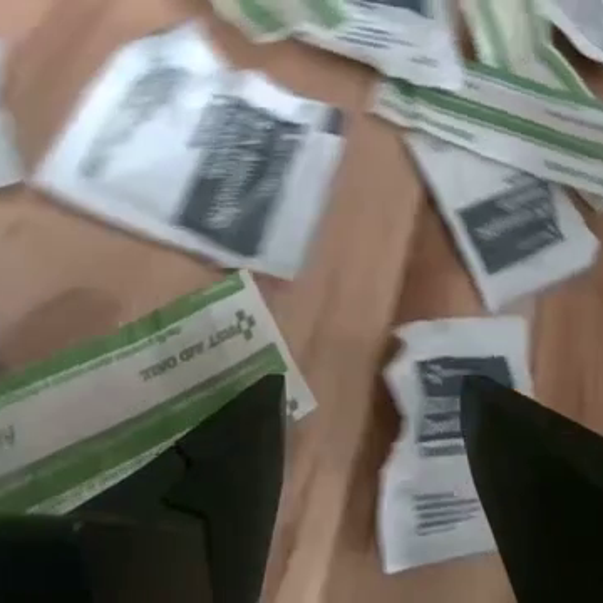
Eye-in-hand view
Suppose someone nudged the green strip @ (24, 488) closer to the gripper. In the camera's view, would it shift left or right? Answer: right
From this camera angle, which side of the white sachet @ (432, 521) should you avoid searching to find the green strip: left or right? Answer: right
